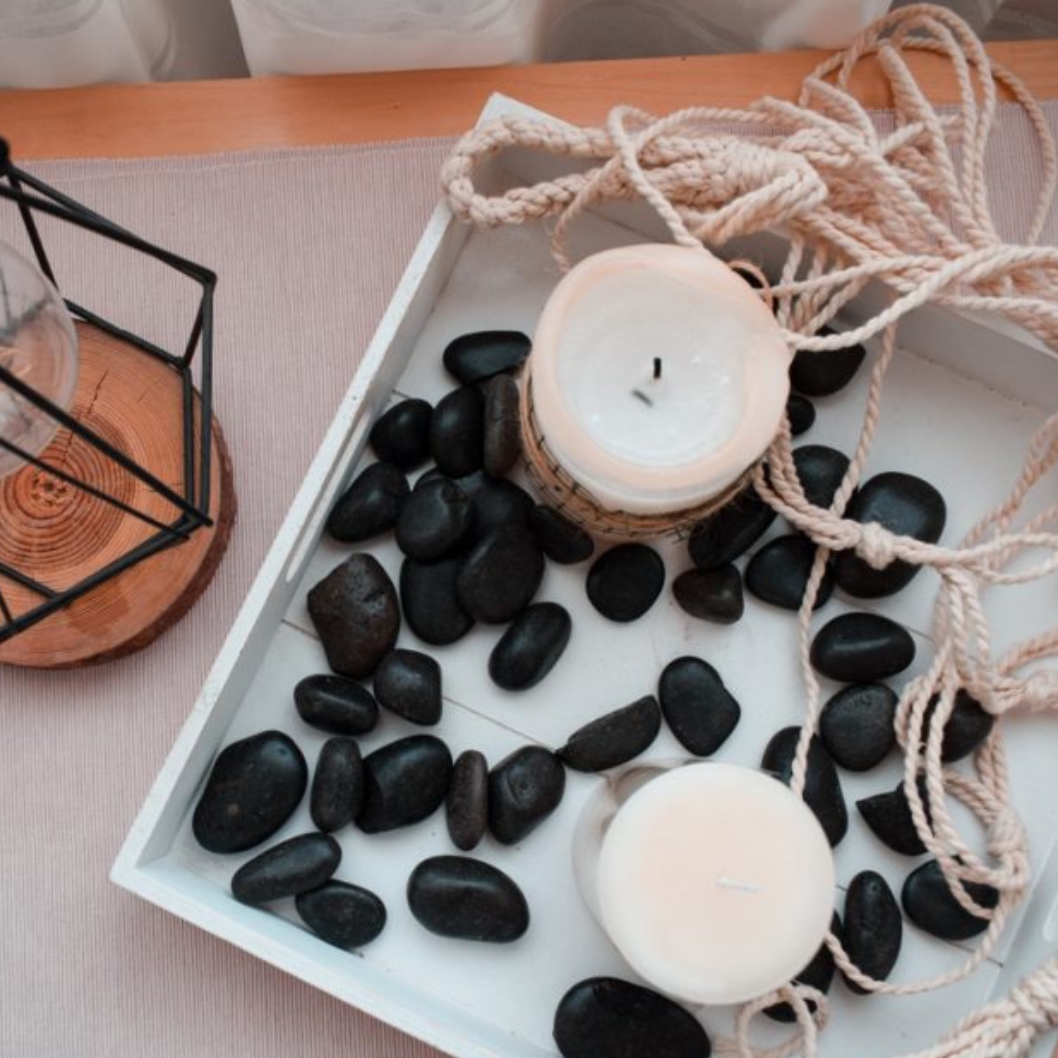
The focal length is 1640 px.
How far does pixel (477,290) sit from the wooden tree slice coaster near (76,523)?

16.2 centimeters

Quick one: depth of the round white candle near (655,378)?

49.0 centimeters

How far off is the wooden tree slice coaster near (76,523) from whoever took this picture?

54.7 centimeters

how far is the round white candle near (655,378) from the black river stone near (626,1031) in real life

21.1 centimeters

Work out how far the black river stone near (626,1031) is from the camera's viewpoint.

53.3 centimeters

Depth of pixel (88,832) from the viewer?

57.8 centimeters

What's the z-distance of pixel (587,396) from the camera?

49.0 centimeters

